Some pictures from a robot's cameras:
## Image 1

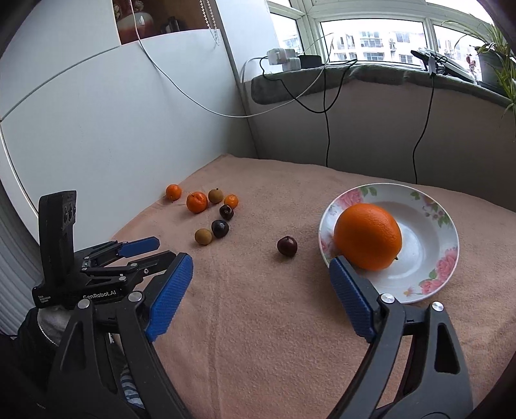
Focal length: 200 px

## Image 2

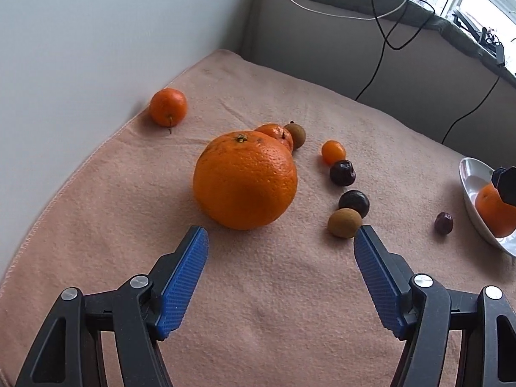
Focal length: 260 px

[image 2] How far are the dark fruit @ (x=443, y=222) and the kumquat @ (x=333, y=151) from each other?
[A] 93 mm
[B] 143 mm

B

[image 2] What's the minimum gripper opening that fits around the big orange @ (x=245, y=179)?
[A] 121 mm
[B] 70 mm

B

